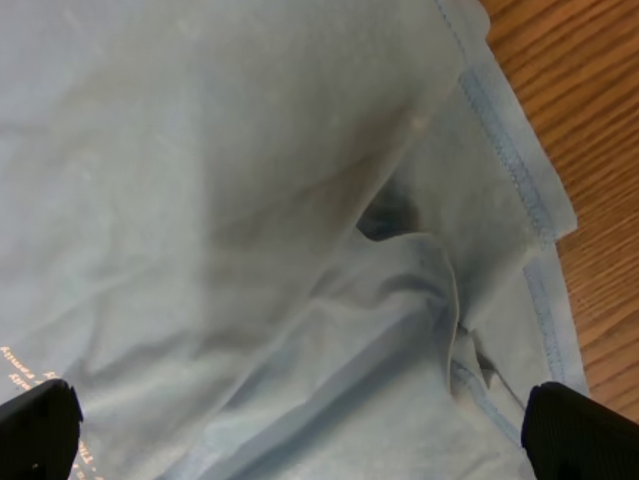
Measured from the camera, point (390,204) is 8 inches away.
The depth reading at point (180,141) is 8 inches.
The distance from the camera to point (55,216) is 8 inches.
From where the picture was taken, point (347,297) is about 9 inches away.
